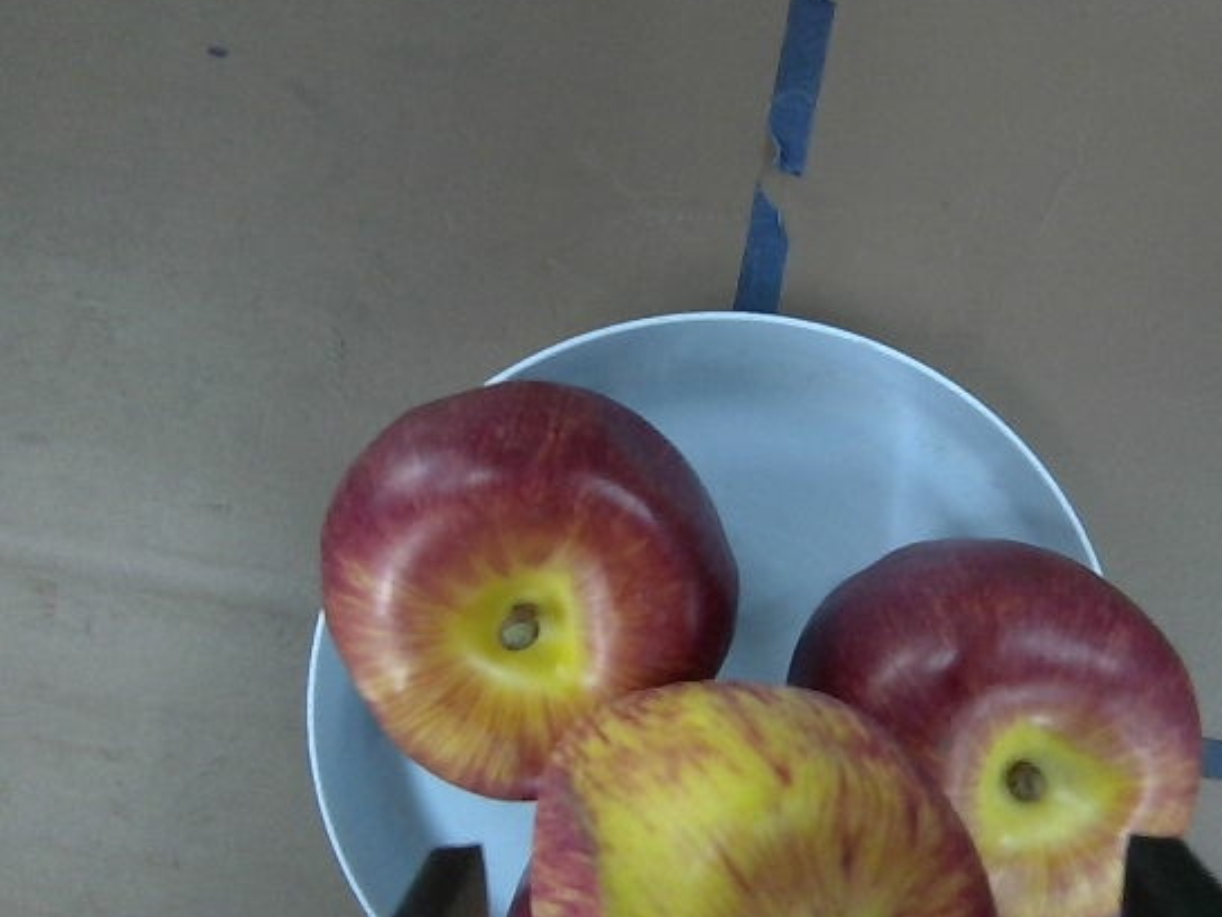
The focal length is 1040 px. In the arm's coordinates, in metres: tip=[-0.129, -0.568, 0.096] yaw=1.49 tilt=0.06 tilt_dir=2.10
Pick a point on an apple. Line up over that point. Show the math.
Apple: at (525, 554)
Spot straight below the gripper: (799, 867)
Error right in the picture ≈ -0.043 m
Error up in the picture ≈ 0.048 m
Picture right, in the arm's axes = (cos(yaw), sin(yaw)) = (cos(1.49), sin(1.49)) = (0.081, 0.997)
Picture up, in the arm's axes = (-sin(yaw), cos(yaw)) = (-0.997, 0.081)
Move = error right × picture right + error up × picture up = -0.043 × (0.081, 0.997) + 0.048 × (-0.997, 0.081) = (-0.051, -0.039) m
Target = tip + move = (-0.129, -0.568) + (-0.051, -0.039) = (-0.180, -0.607) m
Distance to move = √((-0.051)² + (-0.039)²) = 0.064 m
Lined up before moving (within 0.02 m)? 0.064 ≥ 0.02, so no
